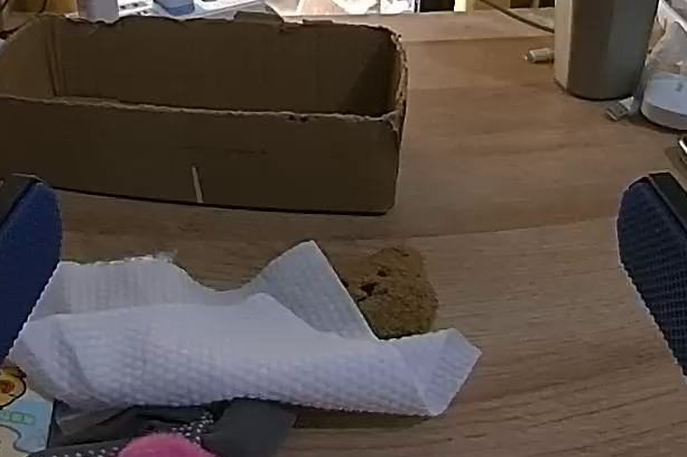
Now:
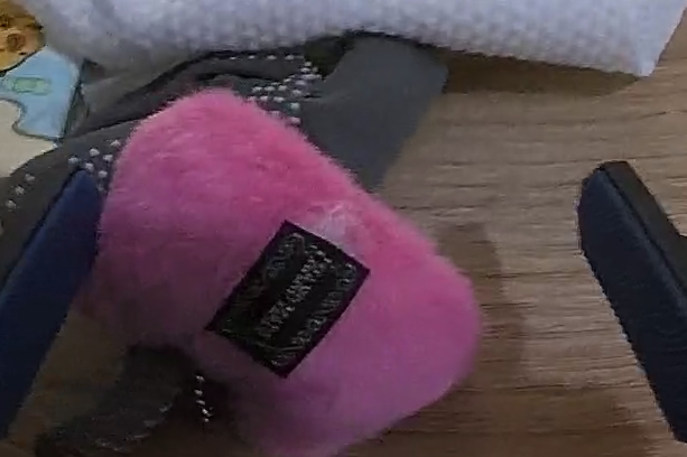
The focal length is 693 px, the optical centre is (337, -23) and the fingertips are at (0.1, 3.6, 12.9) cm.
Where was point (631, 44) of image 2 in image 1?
[420, 401]
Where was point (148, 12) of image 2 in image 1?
[108, 382]
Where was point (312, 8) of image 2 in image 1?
[213, 386]
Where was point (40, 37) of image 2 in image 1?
[23, 383]
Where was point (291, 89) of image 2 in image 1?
[195, 428]
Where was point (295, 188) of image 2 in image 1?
out of view
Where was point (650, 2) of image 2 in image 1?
[437, 373]
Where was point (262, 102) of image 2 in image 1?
[185, 438]
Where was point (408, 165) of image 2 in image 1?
out of view
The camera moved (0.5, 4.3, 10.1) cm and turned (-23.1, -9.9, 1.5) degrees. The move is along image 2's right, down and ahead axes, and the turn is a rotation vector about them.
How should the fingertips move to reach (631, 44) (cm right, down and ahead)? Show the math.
Match in image 1: (420, 401)
Lens distortion: large, but it mostly cancels out here
Corrected for the turn = (420, 401) rotated by (23.1, 9.9, -1.5) degrees = (532, 83)
Parallax in x = 532 - 631 = -99 px
Pixels from centre = 532 - 337 = 195 px
Depth = (focal length · move right - pixels from centre · move ahead) / parallax = (693 · 0.5 - 195 · 10.1) / (-99) = (346.5 - 1969.5) / (-99) = -1623 / (-99) = 16.4 cm
Right of the camera ≈ 7.5 cm
Down from the camera ≈ 1.7 cm
From the fingertips = (right, down, depth) - fingertips = (7.5, 1.7, 16.4) - (0.1, 3.6, 12.9) = (7.4, -1.9, 3.5) cm
Between the fingers? no
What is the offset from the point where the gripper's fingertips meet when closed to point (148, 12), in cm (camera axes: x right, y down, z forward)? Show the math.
Match in image 1: (108, 382)
Lens distortion: too large to triangulate
Estimated depth ≈ 15.5 cm
Right of the camera = (x - centre x) · depth / focal length = (148 - 337) · 15.5 / 693 = -4.2 cm
Down from the camera = (y - centre y) · depth / focal length = (12 - (-23)) · 15.5 / 693 = 0.8 cm
From the fingertips = (right, down, depth) - fingertips = (-4.2, 0.8, 15.5) - (0.1, 3.6, 12.9) = (-4.3, -2.8, 2.6) cm
Between the fingers? no
